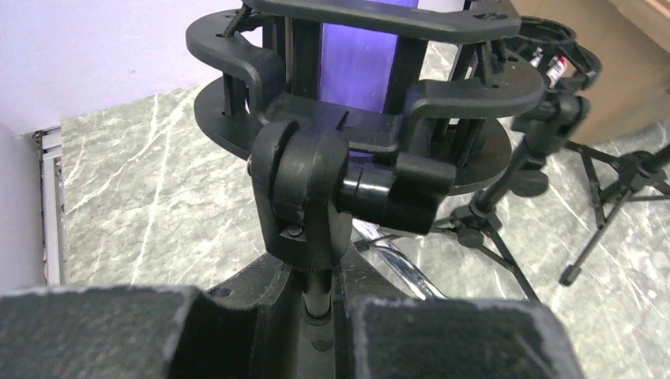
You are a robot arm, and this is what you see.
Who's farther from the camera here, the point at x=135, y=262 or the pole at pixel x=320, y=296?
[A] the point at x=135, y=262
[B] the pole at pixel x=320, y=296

A

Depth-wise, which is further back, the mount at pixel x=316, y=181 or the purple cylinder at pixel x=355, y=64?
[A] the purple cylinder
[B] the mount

A

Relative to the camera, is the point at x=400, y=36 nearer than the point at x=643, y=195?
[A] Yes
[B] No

A

